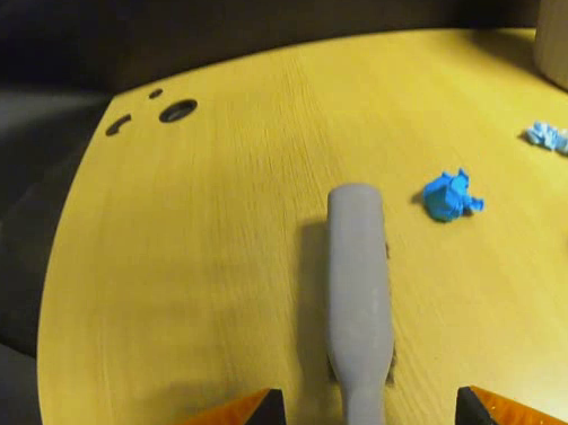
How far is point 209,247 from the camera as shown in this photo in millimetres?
292

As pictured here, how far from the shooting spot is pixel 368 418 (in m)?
0.13

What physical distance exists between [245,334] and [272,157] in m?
0.20

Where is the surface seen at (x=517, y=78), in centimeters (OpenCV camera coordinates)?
(30.0, -21.6, 38.1)

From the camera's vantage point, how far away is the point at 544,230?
0.23m

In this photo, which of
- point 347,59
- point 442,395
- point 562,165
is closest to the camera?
point 442,395

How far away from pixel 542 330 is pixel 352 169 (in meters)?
0.22

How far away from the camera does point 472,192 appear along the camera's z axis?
272 millimetres

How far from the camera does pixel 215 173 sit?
0.35 m

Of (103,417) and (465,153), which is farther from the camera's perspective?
(465,153)

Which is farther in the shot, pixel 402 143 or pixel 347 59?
pixel 347 59

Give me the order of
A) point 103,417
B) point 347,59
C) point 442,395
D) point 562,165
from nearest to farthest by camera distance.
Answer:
point 442,395, point 103,417, point 562,165, point 347,59

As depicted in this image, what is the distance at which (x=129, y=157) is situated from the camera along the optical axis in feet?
1.33

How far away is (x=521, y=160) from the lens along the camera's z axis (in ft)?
0.93

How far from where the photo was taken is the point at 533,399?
15.3 cm

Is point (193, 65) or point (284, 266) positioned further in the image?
point (193, 65)

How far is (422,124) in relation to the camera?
1.128ft

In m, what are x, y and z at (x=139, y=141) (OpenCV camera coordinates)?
(-0.186, -0.101, 0.425)

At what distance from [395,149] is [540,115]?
0.628 ft

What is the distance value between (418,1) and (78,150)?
559mm

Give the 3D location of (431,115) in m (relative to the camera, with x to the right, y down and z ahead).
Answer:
(0.153, -0.122, 0.352)

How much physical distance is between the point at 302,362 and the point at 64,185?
389 mm

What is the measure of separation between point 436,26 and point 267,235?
1.634 ft
